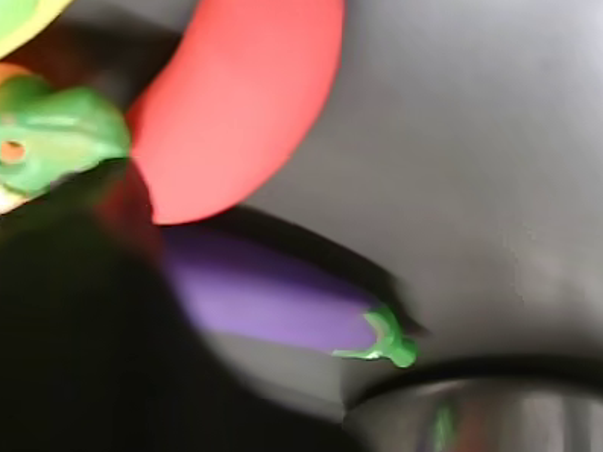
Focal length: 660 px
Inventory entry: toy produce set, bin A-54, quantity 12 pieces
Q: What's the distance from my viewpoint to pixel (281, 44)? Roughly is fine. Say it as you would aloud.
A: Fourteen centimetres
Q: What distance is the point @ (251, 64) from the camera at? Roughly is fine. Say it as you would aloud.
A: Fourteen centimetres
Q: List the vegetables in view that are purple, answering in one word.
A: Eggplant
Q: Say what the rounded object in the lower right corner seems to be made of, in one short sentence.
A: It seems to be made of shiny metal.
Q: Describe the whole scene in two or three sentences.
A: Several brightly coloured toy-like vegetables lie on a grey surface, including a purple eggplant and a curved red item. A dark, blurry shape covers the lower left, and a shiny rounded metallic object sits at the lower right. Part of a green item with an orange spot shows at the left edge.
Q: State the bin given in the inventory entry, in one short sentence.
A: The bin is A-54.
